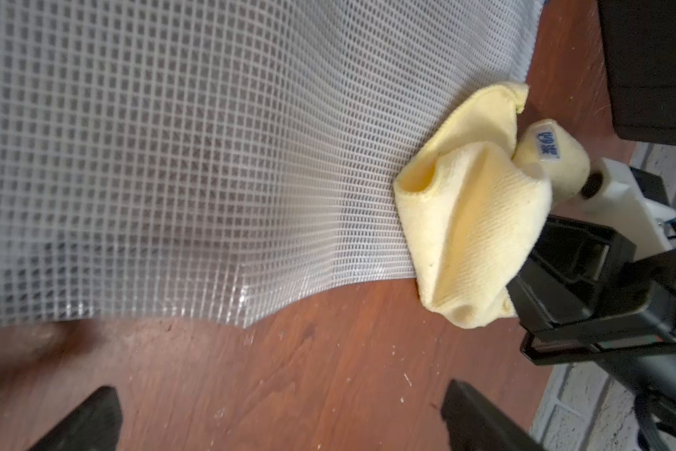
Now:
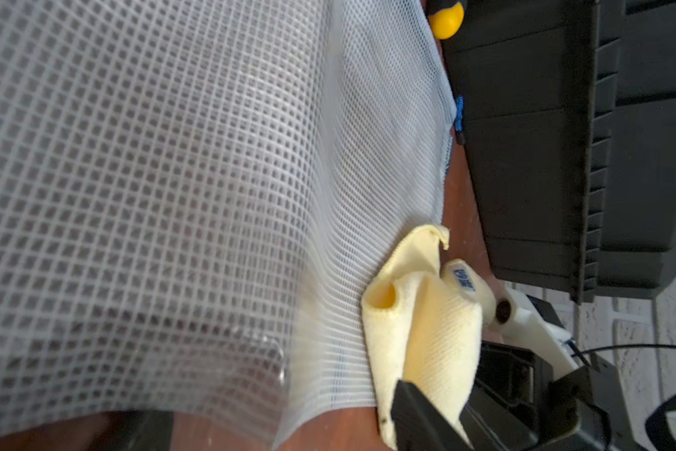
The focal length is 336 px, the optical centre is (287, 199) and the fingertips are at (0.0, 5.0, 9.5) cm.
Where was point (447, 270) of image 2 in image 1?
[528, 134]
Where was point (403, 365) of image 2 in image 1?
[444, 243]
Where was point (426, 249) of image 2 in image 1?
[495, 113]
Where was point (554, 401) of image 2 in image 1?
[624, 281]
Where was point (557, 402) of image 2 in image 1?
[628, 282]
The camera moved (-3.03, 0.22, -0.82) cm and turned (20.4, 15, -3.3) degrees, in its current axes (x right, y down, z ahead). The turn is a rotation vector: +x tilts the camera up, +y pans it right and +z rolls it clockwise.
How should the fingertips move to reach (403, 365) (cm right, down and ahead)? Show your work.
Same point in image 1: (444, 243)
Lens distortion: small
Without the rotation = (444, 243) rotated by (-20.4, -15, 3.3) degrees = (351, 374)
Parallax in x = 351 − 403 = -52 px
Pixels from centre = 351 − 287 = 64 px
Depth = (focal length × move right − pixels from centre × move ahead) ÷ parallax = (336 × (-3.03) − 64 × (-0.82)) ÷ (-52) = (-1018.08 − (-52.48)) ÷ (-52) = -965.6 ÷ (-52) = 18.6 cm
Right of the camera ≈ 6.5 cm
Down from the camera ≈ 8.6 cm
Offset = (right, down, depth) − fingertips = (6.5, 8.6, 18.6) − (0.0, 5.0, 9.5) = (6.5, 3.6, 9.1) cm
Between the fingers? no
